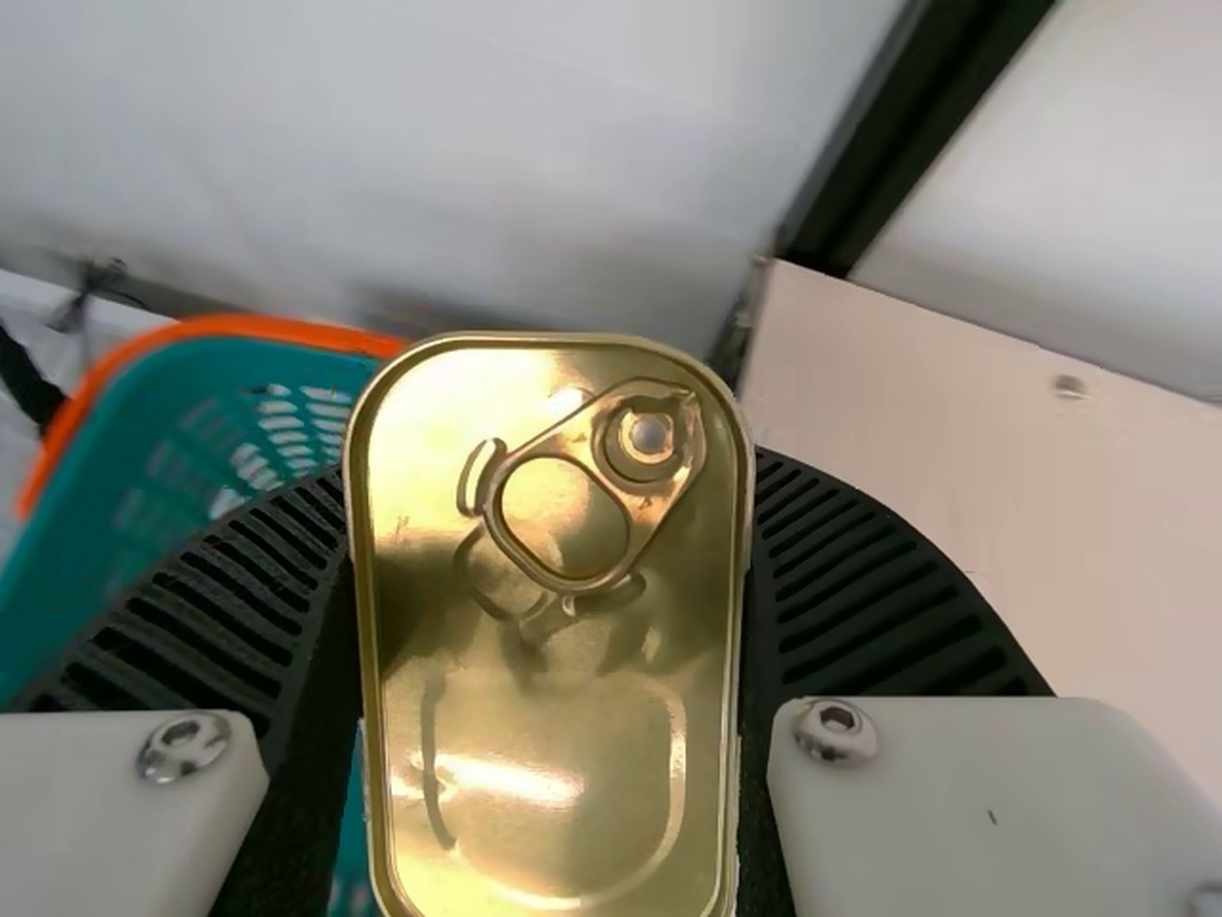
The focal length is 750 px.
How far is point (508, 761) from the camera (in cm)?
10.7
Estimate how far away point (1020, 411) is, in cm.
38.1
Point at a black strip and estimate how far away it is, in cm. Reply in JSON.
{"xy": [944, 52], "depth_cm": 28.3}
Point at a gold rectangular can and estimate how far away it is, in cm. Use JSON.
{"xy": [548, 486], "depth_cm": 10.4}
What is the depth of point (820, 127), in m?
0.369
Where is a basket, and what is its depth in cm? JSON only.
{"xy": [210, 411], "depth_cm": 41.9}
